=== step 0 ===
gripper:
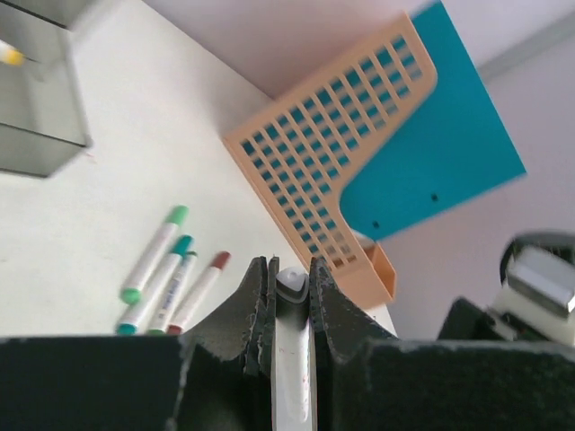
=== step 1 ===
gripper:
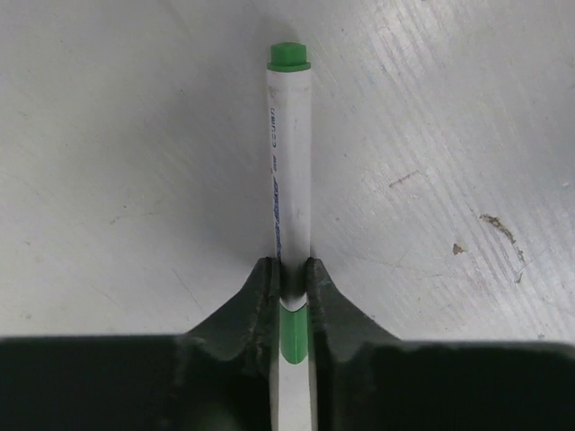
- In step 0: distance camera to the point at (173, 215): 392 millimetres
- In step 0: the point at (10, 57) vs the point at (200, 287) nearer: the point at (10, 57)
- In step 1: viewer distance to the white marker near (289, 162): 126 millimetres
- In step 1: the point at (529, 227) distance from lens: 137 millimetres
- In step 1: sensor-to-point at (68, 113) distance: 132 millimetres
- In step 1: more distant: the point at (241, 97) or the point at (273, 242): the point at (273, 242)
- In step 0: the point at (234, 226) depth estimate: 472 millimetres
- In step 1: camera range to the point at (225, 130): 130 millimetres
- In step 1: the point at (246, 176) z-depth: 137 millimetres
